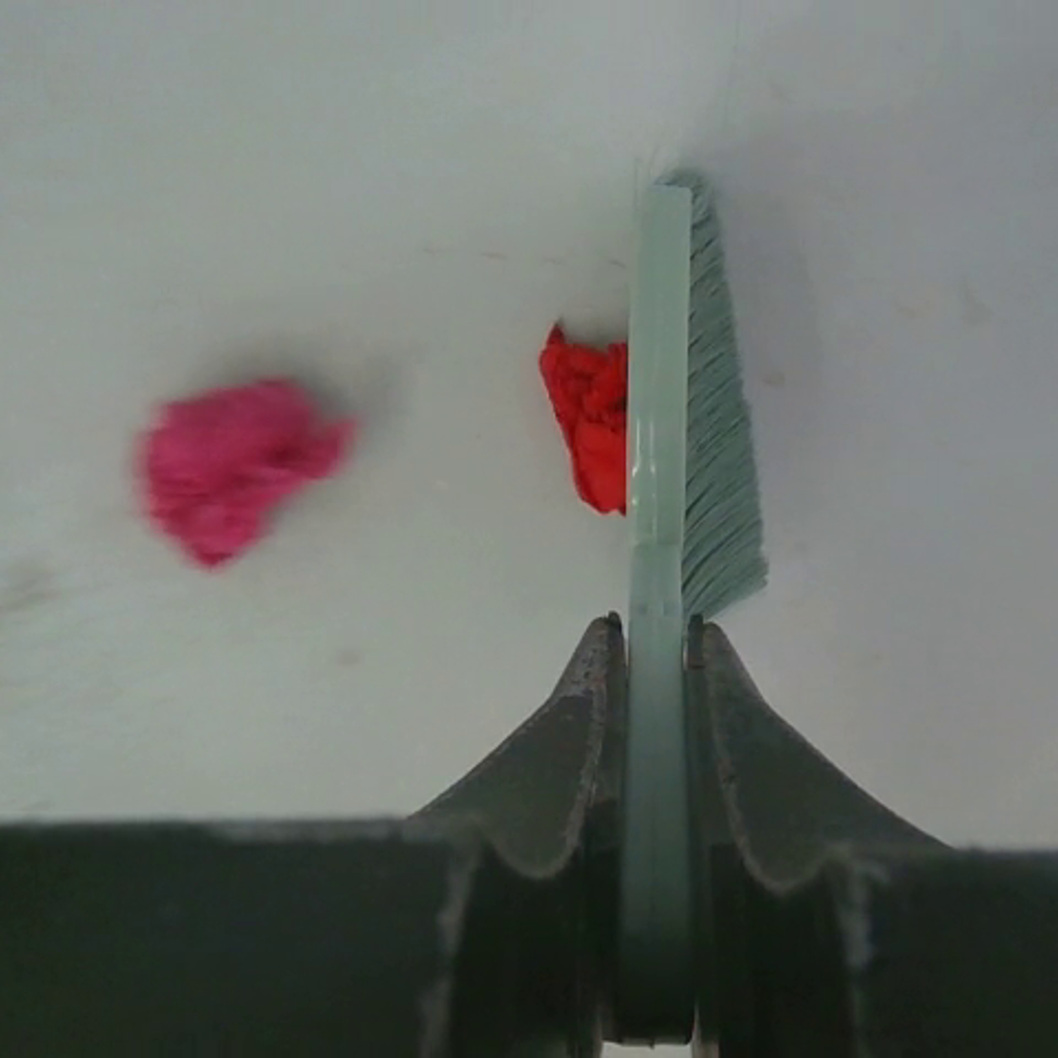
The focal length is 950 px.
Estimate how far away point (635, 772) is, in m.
0.092
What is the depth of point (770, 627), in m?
0.292
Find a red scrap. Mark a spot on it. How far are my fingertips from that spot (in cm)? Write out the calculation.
Where the fingertips would meet: at (659, 637), depth ~ 14.9 cm
Red scrap: at (243, 441), depth ~ 20.4 cm
Ahead = object depth - fingertip depth = 20.4 - 14.9 = 5.5 cm
Right of the fingertips ~ -9.0 cm
Down from the fingertips ~ -3.6 cm
Total distance = sqrt(ahead**2 + right**2 + down**2) = sqrt(5.5**2 + (-9.0)**2 + (-3.6)**2) = 11.1 cm
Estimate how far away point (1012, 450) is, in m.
0.314
